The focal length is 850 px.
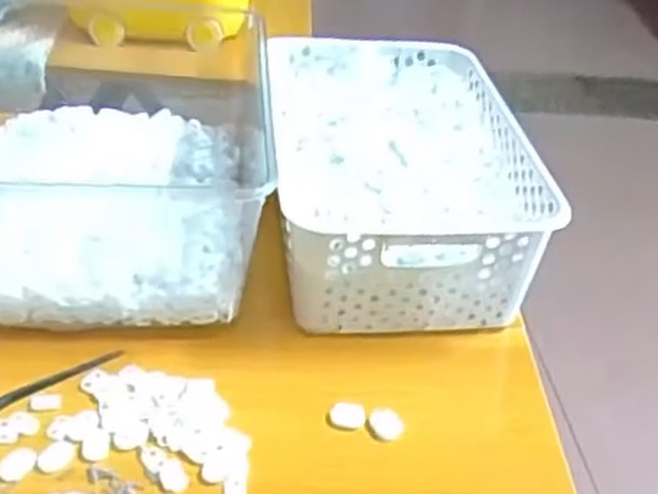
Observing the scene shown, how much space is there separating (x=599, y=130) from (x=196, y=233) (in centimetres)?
182.4

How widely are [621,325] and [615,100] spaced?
23.04 inches

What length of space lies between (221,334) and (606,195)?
6.111 feet

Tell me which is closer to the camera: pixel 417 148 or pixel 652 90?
pixel 417 148

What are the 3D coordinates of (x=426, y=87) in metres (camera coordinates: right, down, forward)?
(0.091, -0.148, 0.789)

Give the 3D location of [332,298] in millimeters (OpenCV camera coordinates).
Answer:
(3, 37, 609)

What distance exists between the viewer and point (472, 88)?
787 mm

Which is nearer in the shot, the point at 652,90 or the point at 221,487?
the point at 221,487

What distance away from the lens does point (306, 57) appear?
79.1 centimetres

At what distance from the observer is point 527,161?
26.39 inches

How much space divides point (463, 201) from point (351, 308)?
128 mm

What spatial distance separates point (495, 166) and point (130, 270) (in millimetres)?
303

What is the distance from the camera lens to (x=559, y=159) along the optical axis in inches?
90.02

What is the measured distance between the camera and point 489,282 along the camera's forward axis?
2.031ft

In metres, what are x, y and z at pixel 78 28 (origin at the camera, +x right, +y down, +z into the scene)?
(-0.296, -0.259, 1.019)

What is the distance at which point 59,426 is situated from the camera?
551 millimetres

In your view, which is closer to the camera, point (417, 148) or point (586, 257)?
point (417, 148)

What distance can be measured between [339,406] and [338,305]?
0.243 feet

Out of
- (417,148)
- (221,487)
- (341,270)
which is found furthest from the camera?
(417,148)

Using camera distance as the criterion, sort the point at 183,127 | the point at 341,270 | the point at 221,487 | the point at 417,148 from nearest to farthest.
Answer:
the point at 221,487, the point at 341,270, the point at 417,148, the point at 183,127

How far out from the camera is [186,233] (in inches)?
24.90

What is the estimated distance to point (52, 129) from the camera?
74.7cm

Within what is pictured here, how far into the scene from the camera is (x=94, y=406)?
22.27 inches
